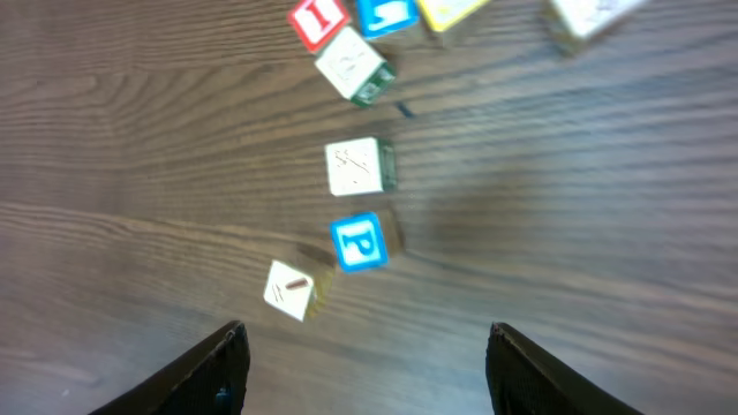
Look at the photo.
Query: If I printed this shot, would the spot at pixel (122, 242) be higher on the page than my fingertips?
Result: Yes.
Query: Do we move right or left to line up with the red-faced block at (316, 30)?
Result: Pretty sure it's left.
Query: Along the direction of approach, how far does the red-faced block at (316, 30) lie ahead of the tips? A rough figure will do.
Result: About 17 centimeters, forward only.
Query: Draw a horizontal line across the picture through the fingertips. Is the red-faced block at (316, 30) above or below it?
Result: In the picture, the red-faced block at (316, 30) is above the fingertips.
